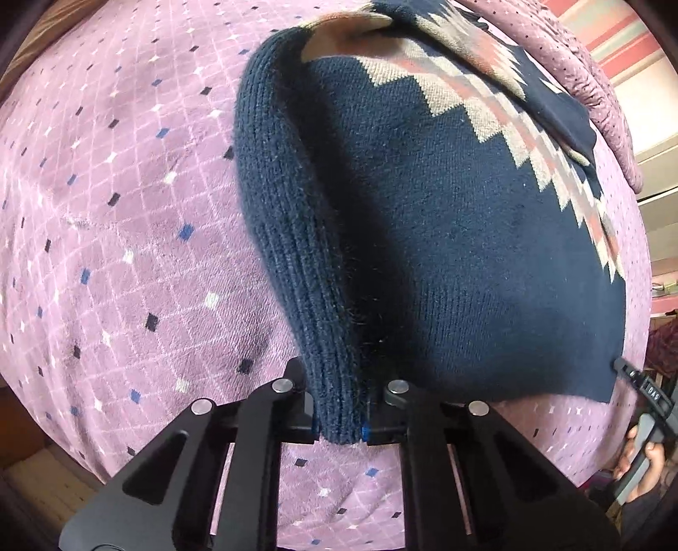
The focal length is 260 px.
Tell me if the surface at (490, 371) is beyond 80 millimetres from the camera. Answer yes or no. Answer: yes
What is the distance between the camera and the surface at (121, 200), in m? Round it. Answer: Maybe 0.11 metres.
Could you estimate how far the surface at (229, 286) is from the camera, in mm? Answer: Its depth is about 119 millimetres.
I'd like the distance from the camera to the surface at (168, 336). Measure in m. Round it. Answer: Maybe 0.11 metres.
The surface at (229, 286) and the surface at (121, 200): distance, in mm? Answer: It's about 84 millimetres.
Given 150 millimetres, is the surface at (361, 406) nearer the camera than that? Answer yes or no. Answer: yes
